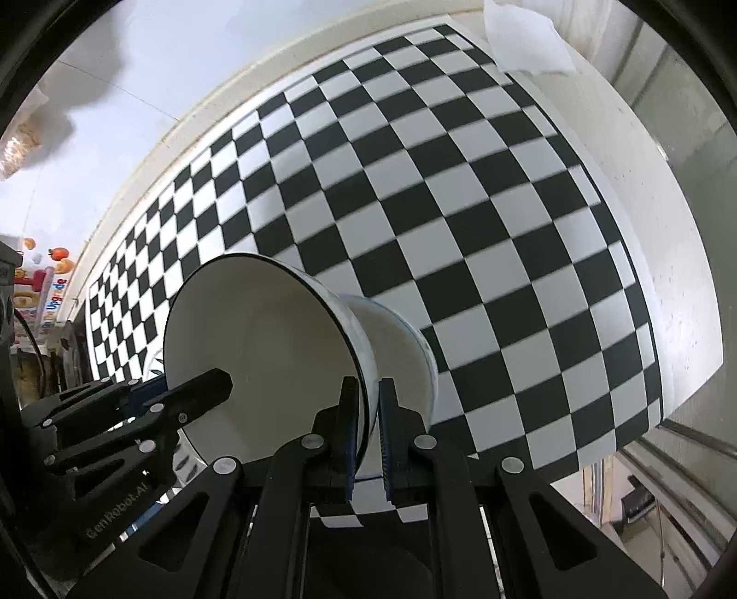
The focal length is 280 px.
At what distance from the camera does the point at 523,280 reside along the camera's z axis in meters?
0.198

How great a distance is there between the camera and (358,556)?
0.229m

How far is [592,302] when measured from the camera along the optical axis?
179mm

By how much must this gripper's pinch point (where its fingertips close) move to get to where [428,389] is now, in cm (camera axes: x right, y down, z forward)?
(3.1, 0.3, 1.4)

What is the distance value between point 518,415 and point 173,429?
9.15 inches

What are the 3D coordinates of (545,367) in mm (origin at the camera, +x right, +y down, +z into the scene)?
(140, 43, 191)

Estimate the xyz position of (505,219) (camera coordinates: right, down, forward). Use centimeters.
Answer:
(11.1, -7.6, 20.2)

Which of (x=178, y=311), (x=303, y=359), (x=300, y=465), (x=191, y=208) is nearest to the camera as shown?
(x=300, y=465)

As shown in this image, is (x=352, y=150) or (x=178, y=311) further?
(x=352, y=150)

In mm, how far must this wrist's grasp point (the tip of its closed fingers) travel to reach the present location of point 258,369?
65

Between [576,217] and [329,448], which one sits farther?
[576,217]

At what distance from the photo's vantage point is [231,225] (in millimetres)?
283

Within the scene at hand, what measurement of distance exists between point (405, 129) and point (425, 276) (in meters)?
0.145

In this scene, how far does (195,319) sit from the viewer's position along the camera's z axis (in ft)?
0.400

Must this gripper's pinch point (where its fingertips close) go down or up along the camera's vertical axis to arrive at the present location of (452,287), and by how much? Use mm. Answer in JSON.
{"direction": "up", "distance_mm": 56}

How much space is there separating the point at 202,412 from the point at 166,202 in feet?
1.240

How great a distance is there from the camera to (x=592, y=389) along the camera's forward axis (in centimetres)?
17.6

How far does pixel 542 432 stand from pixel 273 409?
0.206 m

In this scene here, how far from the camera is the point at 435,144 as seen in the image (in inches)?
8.64

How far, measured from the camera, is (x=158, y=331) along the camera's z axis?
325mm

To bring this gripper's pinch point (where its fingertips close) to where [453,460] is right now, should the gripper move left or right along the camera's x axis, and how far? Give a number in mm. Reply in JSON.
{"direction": "right", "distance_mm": 21}

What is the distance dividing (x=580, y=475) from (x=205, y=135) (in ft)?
2.033

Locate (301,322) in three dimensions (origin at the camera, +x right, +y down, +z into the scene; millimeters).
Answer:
(-33, 5, 140)

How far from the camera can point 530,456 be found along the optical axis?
0.190 meters

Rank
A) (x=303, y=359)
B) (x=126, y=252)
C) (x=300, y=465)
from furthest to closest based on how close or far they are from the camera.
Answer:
1. (x=126, y=252)
2. (x=303, y=359)
3. (x=300, y=465)

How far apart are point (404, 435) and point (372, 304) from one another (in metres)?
0.079

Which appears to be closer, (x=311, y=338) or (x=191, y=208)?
(x=311, y=338)
